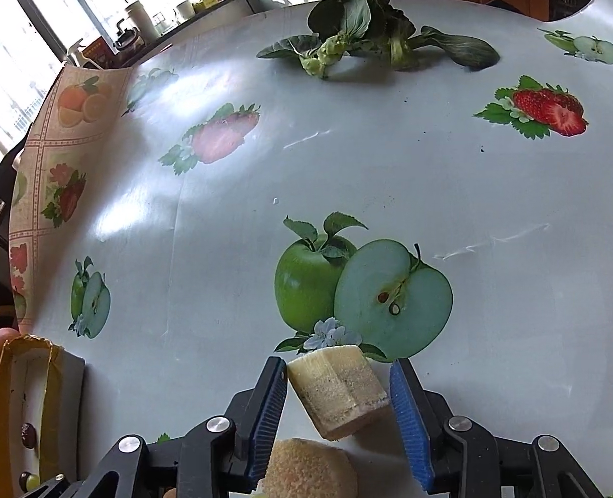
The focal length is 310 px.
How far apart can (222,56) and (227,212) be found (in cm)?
22.3

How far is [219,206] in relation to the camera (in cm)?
20.4

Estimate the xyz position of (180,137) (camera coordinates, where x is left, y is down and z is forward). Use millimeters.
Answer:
(117, -105, 257)

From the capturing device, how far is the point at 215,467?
5.9 cm

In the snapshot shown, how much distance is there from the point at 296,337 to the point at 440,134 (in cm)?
15.0

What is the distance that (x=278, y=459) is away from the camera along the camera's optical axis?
0.099 meters

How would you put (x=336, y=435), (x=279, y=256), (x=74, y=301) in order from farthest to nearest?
(x=74, y=301) → (x=279, y=256) → (x=336, y=435)

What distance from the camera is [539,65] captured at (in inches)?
7.02

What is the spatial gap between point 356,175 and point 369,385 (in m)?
0.120

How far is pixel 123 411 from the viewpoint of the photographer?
169mm

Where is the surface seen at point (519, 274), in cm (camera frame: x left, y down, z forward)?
(-10.1, 0.9, 12.2)

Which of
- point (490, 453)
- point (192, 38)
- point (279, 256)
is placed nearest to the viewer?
point (490, 453)

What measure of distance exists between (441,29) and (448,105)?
127 millimetres

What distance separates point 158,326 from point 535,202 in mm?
243

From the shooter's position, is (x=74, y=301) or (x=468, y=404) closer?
(x=468, y=404)

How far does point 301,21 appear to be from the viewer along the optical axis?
0.279 metres

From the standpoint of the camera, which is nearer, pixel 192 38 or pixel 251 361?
pixel 251 361

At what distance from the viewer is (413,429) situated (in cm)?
7.3

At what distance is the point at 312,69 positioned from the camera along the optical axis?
0.227m

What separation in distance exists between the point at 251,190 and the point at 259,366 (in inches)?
4.34

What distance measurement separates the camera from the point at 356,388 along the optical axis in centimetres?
10.5

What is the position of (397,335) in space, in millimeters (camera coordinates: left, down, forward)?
(-41, 39, 132)

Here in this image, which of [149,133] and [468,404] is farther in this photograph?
[149,133]
